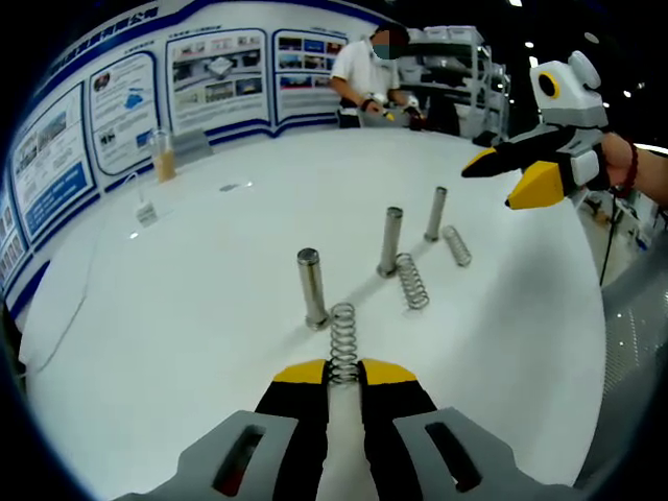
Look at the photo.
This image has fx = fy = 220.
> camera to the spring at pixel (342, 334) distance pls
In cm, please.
13.6 centimeters
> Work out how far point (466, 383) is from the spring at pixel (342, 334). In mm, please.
86 millimeters
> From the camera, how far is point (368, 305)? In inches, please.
6.2 inches
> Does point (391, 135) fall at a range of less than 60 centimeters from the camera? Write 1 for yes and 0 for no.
0
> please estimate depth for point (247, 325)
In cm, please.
14.3 centimeters
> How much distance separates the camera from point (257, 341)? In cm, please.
13.3 centimeters
